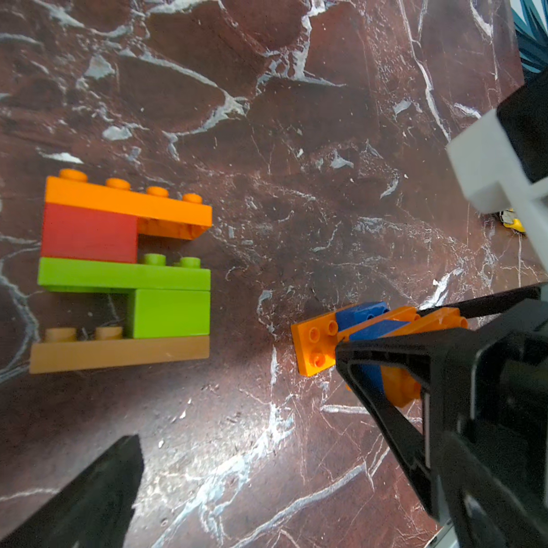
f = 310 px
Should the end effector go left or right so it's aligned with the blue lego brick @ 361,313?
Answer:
Right!
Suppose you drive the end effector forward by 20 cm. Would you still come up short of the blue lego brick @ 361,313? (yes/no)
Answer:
No
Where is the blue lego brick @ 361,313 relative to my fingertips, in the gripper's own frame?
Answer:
Right by 4.8 cm, down by 2.5 cm, forward by 10.7 cm
